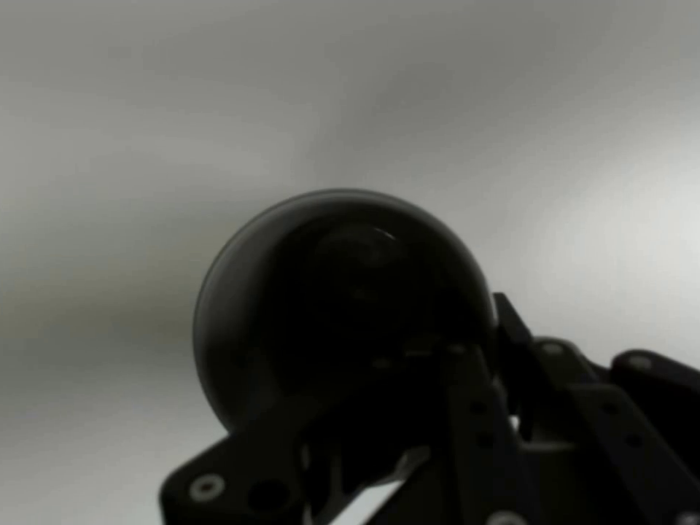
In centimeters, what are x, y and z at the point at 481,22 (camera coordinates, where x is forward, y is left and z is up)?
(25.8, -6.4, 11.7)

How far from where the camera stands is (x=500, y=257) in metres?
0.269

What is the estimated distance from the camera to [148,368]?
10.84 inches

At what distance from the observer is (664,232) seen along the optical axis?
0.267 m

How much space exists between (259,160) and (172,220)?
52mm

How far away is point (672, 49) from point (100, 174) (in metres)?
0.287

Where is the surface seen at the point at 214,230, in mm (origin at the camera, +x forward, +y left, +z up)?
(267, 67, 16)

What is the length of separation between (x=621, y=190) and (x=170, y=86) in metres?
0.228

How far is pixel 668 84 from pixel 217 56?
222 millimetres

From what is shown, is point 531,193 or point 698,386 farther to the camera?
point 531,193

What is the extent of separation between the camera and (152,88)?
0.853ft

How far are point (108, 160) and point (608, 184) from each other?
24.7 centimetres

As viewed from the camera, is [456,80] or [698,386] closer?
[698,386]

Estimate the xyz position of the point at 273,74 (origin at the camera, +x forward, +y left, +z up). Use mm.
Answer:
(260, 36, 90)

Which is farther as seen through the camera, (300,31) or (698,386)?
(300,31)

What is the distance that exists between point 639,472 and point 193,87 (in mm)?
245

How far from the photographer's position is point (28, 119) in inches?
10.31

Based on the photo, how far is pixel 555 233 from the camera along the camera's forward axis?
0.268 m

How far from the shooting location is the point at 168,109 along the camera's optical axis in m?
0.261

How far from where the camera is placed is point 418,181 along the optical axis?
0.265 metres

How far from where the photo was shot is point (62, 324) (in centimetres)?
27.3
